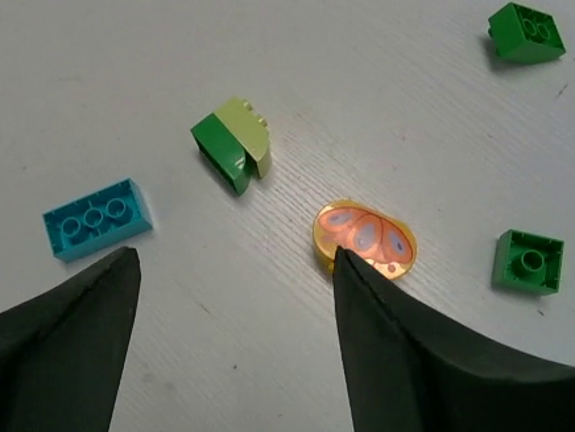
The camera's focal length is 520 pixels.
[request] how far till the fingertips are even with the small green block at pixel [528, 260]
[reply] Around 9.1 centimeters
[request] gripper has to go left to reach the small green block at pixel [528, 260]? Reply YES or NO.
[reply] NO
